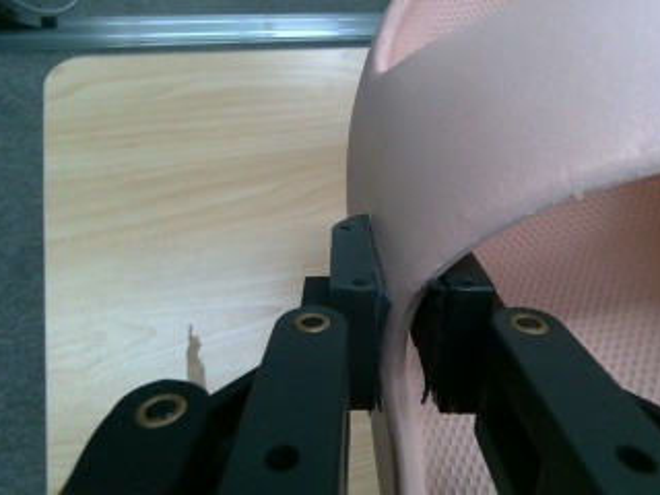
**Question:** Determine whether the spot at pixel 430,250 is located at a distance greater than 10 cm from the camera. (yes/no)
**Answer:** No.

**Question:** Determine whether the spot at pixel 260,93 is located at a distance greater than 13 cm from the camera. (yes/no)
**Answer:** Yes.

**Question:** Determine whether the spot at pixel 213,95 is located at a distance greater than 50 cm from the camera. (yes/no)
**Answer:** No.

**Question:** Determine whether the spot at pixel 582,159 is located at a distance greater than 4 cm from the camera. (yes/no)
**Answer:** Yes.

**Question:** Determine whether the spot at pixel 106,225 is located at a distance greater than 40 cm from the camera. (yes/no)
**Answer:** No.

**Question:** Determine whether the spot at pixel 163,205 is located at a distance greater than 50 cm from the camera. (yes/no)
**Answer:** No.

